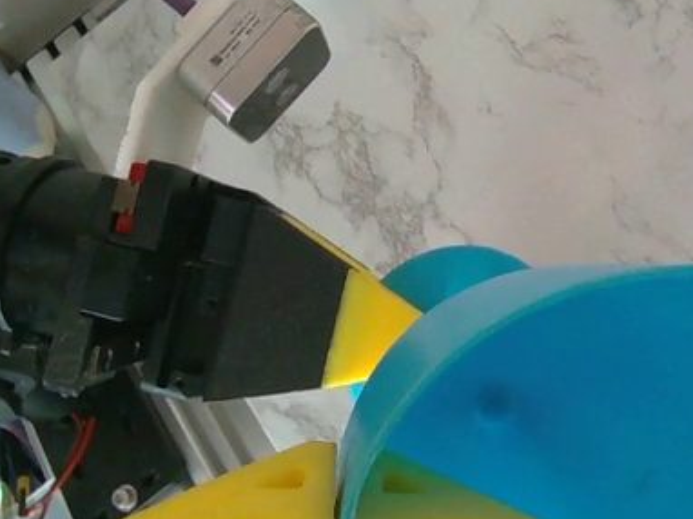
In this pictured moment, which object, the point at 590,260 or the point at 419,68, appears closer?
the point at 590,260

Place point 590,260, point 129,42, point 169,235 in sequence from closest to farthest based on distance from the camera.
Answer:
point 169,235 < point 590,260 < point 129,42

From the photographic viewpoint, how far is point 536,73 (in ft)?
1.380

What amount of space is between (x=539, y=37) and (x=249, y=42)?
0.271 meters

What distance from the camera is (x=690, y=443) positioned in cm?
12.4

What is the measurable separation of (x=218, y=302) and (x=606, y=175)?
0.851ft

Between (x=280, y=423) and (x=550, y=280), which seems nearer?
(x=550, y=280)

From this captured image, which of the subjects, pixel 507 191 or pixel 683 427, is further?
pixel 507 191

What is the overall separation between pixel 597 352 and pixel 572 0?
1.193ft

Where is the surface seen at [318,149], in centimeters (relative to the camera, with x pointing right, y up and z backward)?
(-1.8, 7.0, -44.9)

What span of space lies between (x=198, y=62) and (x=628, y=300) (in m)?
0.145

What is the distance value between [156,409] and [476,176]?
0.234 m

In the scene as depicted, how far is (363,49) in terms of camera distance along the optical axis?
1.515 feet

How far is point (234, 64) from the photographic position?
8.25 inches

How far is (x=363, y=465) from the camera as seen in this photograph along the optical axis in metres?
0.077

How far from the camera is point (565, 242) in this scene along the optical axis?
1.266 ft

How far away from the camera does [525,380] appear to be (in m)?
0.130

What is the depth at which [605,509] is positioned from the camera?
0.132 m

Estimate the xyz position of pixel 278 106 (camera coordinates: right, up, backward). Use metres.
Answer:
(-0.022, 0.050, -0.232)

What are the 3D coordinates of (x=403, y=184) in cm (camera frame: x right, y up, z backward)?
(3.4, 4.5, -42.4)

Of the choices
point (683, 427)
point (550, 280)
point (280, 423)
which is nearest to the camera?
point (550, 280)

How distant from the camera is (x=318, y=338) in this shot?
0.206 meters

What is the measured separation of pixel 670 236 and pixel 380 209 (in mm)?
158
